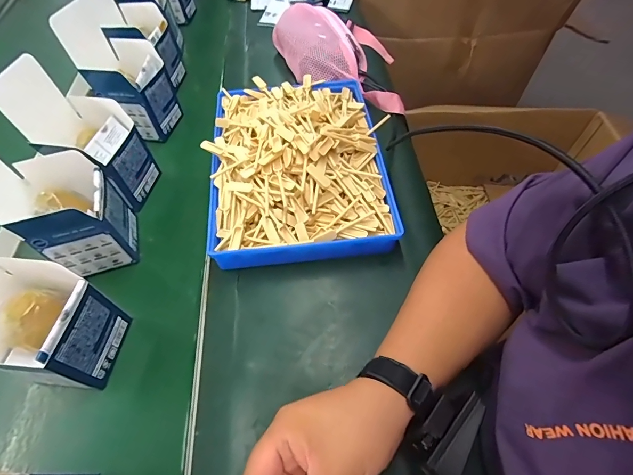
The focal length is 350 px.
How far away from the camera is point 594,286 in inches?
8.79

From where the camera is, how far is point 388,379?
0.275 meters

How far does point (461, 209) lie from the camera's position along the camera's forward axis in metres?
1.021

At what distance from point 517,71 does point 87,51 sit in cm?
110.0

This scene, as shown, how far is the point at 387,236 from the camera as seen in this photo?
0.411m

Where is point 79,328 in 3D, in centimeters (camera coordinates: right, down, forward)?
(-22.3, 8.6, 33.3)

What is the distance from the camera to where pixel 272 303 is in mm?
405

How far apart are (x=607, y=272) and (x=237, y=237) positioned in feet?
1.126

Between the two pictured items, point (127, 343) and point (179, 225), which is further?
point (179, 225)

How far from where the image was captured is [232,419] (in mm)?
347

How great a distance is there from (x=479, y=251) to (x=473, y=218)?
0.041 m

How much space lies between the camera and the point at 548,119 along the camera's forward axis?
88.5 centimetres

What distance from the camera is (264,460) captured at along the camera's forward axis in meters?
0.245

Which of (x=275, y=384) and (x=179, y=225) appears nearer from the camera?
(x=275, y=384)

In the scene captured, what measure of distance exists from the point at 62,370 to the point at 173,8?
2.606ft

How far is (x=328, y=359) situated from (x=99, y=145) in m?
0.388

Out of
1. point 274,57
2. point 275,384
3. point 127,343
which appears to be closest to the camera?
point 275,384

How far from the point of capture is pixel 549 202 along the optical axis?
27.2 centimetres

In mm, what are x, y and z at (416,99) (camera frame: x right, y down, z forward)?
(326, -448, 1147)

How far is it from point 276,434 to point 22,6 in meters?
1.189

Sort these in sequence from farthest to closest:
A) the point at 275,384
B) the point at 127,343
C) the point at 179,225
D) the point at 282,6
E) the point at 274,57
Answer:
the point at 282,6 > the point at 274,57 > the point at 179,225 > the point at 127,343 > the point at 275,384

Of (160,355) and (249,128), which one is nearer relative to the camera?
(160,355)

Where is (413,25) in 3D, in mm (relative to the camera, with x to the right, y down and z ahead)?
(262, -574, 956)
